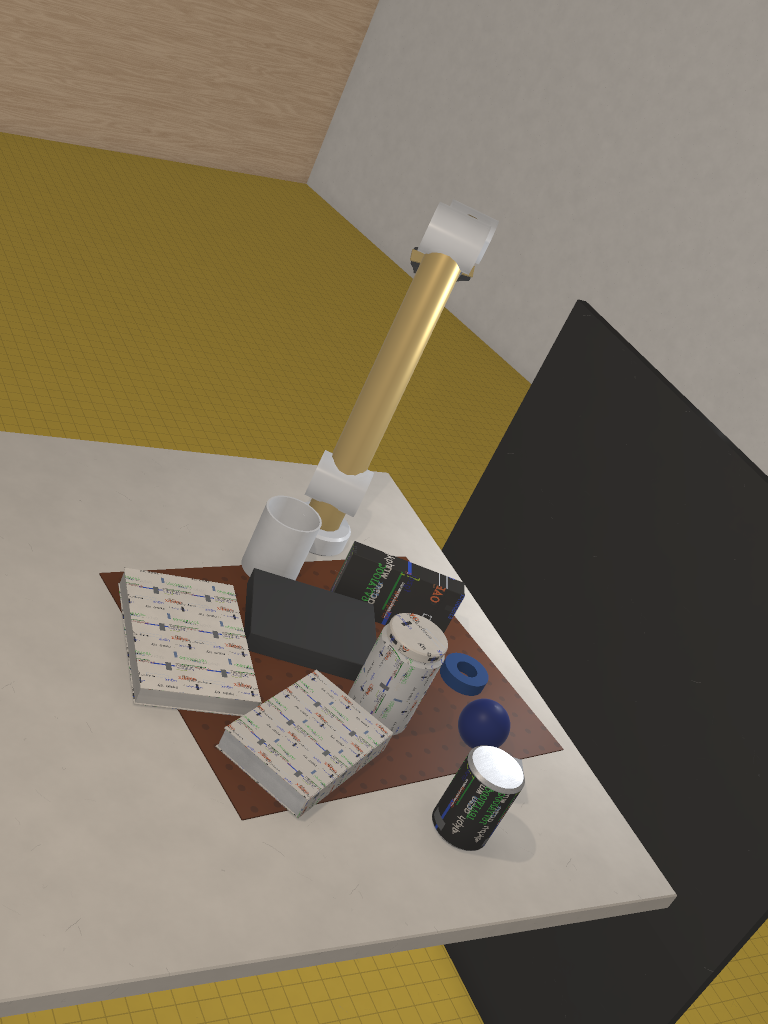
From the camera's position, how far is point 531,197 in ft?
15.530

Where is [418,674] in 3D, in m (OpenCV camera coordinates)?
(0.042, 0.200, 1.480)

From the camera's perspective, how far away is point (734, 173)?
161.11 inches

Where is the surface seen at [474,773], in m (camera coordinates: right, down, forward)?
(0.104, 0.301, 1.385)

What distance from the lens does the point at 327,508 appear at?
1.799m

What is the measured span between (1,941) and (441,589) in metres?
0.798

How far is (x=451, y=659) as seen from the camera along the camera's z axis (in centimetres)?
170.5

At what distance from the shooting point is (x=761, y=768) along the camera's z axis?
1.690m

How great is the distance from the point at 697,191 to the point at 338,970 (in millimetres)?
3074

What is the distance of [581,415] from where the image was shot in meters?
2.043

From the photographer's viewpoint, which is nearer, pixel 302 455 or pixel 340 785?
pixel 340 785

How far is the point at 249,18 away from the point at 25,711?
4291 mm

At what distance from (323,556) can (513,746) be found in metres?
0.415

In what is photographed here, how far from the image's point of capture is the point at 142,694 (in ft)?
4.593

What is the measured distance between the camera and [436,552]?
1.974m

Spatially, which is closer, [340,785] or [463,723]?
[340,785]
